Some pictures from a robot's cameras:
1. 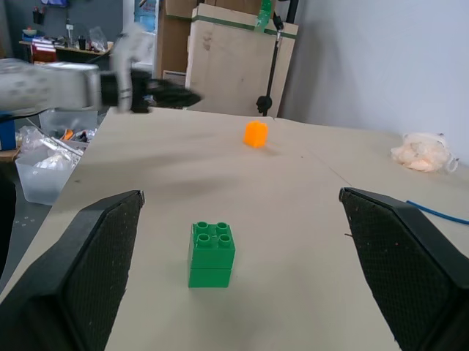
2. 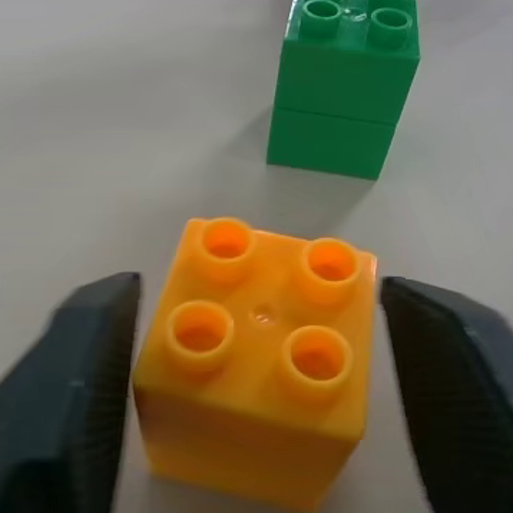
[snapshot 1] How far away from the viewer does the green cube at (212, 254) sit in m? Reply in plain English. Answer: The depth of the green cube at (212, 254) is 0.21m.
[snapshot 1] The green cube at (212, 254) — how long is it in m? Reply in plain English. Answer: The overall length of the green cube at (212, 254) works out to 0.05m.
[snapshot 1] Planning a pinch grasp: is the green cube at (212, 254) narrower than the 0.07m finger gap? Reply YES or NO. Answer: YES
